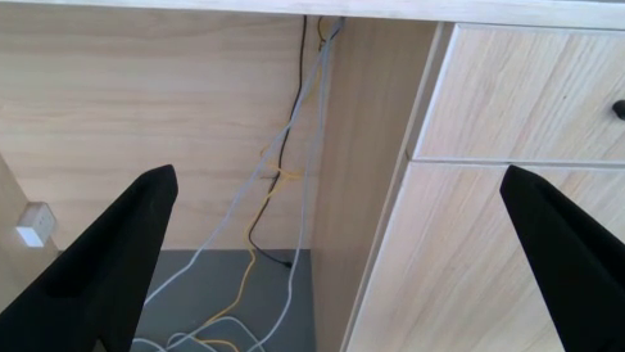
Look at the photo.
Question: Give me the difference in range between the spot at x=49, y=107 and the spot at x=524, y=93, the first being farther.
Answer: 55.8 cm farther.

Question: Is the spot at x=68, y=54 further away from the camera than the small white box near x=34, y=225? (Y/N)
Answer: N

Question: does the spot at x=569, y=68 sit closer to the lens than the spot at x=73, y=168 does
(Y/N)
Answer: Y

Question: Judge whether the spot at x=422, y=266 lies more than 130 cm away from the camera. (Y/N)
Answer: N

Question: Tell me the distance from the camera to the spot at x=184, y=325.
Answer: 111.9 cm from the camera.

